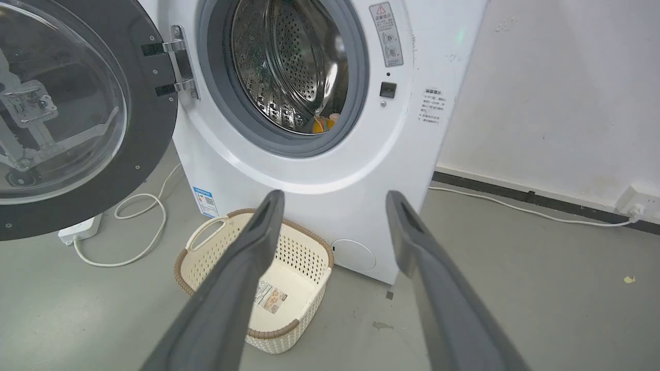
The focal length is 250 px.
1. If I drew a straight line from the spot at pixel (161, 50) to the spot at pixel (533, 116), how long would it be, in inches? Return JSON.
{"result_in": 39.0}
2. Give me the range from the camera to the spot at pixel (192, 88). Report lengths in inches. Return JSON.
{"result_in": 20.9}
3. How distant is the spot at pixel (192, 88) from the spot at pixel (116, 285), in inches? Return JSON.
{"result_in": 21.1}
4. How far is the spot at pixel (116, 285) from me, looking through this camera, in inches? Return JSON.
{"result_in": 24.6}
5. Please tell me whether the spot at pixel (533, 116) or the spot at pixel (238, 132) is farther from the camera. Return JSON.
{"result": "spot at pixel (533, 116)"}
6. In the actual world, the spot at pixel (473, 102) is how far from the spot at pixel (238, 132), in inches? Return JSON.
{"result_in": 28.6}
